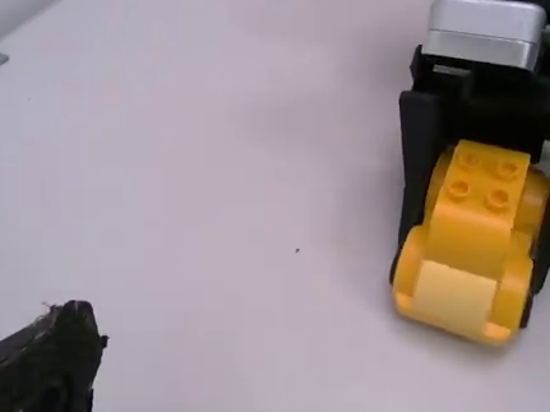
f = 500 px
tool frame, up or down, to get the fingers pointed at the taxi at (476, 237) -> down
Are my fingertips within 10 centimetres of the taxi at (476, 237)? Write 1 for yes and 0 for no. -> 0
